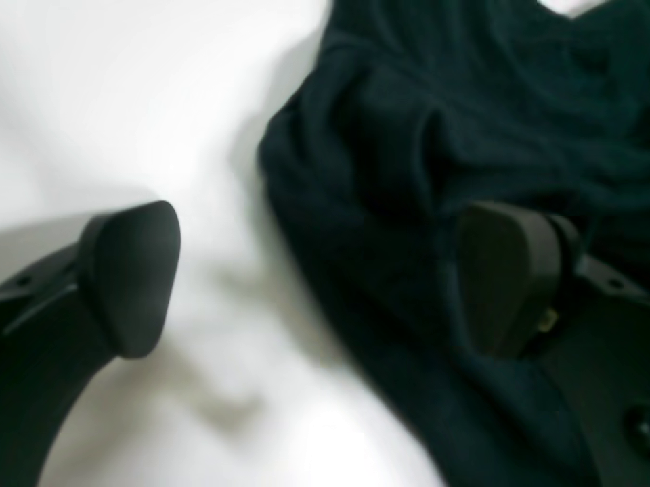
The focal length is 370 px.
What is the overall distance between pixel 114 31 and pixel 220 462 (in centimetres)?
14.1

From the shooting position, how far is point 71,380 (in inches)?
2.66

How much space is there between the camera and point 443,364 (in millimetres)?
111

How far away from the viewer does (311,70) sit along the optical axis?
13.0cm

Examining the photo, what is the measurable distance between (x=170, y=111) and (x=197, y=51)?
0.082 ft

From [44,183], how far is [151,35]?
6.1cm

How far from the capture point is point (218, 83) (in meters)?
0.129

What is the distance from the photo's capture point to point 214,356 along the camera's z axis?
0.111 m

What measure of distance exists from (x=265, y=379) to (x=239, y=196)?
0.196 ft

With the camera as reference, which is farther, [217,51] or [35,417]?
[217,51]

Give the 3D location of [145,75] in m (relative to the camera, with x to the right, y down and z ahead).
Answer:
(-0.059, -0.056, 0.122)

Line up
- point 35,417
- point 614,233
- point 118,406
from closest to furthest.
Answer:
point 35,417 → point 118,406 → point 614,233

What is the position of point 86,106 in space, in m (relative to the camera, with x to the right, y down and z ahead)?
(-0.074, -0.043, 0.115)

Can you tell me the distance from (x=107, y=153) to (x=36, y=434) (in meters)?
0.083

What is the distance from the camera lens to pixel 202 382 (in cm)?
10.9

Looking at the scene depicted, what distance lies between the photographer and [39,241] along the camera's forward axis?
0.103 metres

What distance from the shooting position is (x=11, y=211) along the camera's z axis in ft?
0.338

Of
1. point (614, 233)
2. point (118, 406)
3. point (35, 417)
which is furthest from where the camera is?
point (614, 233)

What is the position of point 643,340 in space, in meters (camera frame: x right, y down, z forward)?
(0.048, 0.015, 0.054)

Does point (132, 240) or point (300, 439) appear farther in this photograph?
point (300, 439)

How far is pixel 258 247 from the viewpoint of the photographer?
12.2cm

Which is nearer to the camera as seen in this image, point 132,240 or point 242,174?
point 132,240
